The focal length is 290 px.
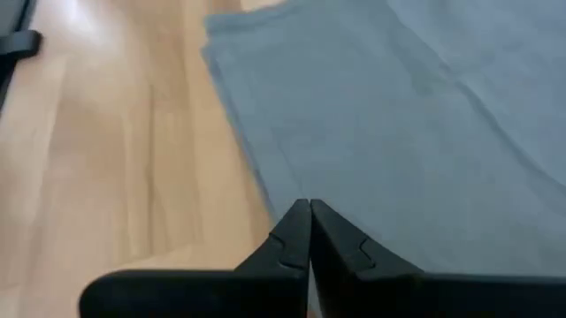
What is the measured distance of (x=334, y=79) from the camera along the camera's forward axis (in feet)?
0.532

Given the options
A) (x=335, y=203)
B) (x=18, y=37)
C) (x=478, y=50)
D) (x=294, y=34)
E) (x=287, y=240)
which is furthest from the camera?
(x=18, y=37)

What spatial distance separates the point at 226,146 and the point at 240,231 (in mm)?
48

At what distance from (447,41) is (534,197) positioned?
3.66 inches

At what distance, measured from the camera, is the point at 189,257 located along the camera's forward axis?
13.0 cm

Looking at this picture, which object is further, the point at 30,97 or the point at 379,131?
the point at 30,97

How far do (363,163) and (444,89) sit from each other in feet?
0.195

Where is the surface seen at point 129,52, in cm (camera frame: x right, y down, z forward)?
(-11.3, -7.9, 20.8)

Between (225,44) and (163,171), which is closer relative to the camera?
(163,171)

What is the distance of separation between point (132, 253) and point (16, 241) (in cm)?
7.1

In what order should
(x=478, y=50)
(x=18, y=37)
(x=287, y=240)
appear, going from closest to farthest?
(x=287, y=240), (x=478, y=50), (x=18, y=37)

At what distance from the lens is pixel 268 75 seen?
172 millimetres

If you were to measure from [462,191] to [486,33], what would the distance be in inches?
3.85

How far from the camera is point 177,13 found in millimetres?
219

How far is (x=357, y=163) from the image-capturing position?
13.7 cm

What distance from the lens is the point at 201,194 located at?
0.144m

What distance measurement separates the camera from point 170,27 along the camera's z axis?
21.2cm

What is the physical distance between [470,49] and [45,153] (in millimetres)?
257

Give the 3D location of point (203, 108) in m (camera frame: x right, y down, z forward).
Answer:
(-0.048, -0.031, 0.170)

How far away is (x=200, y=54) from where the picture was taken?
19.3 centimetres

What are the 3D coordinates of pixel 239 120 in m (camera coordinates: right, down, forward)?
(-0.025, -0.022, 0.161)

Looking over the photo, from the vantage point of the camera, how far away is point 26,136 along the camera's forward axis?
0.187m
